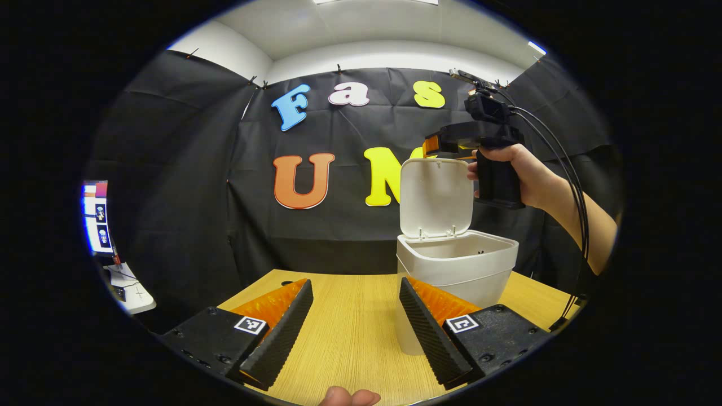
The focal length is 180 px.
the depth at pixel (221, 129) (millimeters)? 654mm
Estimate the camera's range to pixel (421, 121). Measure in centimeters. 78.7cm
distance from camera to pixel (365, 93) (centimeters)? 80.4cm
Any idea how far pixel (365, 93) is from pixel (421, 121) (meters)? 0.355m
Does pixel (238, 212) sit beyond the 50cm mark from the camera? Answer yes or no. Yes
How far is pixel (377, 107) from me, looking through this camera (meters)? 0.799m
